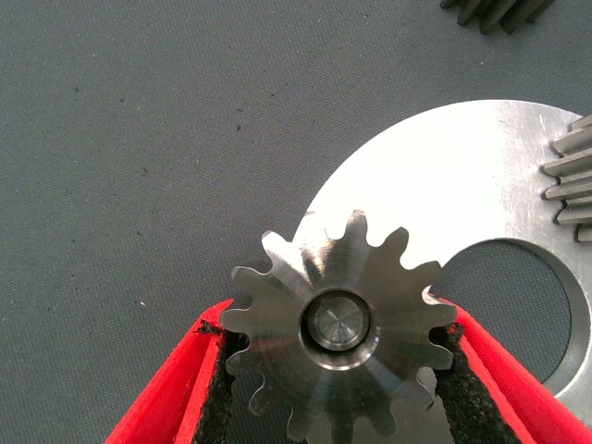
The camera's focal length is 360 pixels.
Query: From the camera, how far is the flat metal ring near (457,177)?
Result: 105 mm
